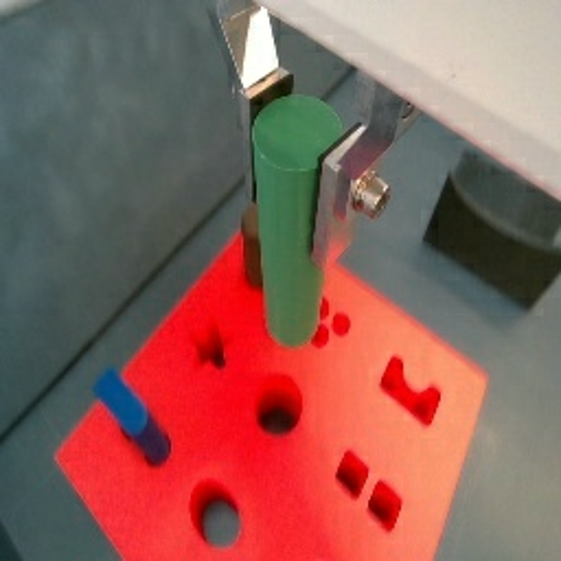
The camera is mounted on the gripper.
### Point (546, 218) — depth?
38.2cm

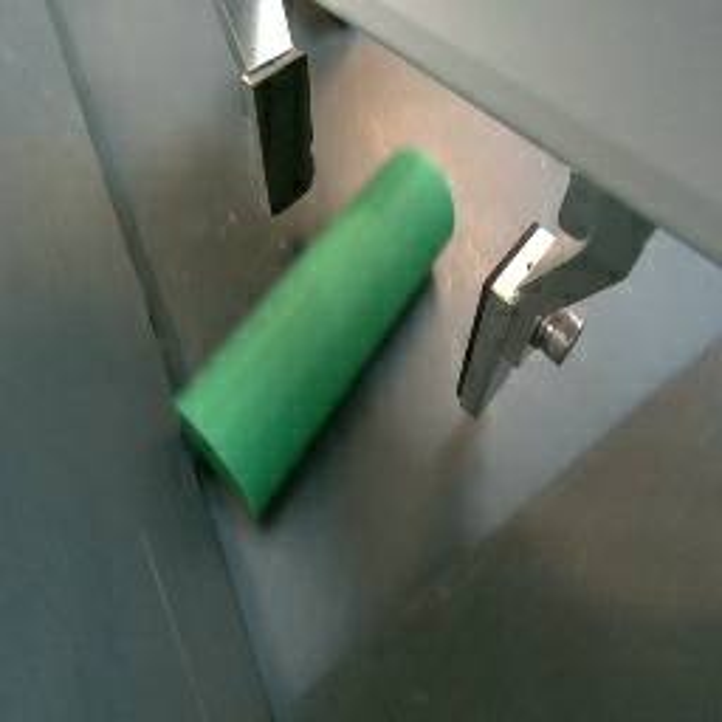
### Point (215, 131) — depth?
20.4cm

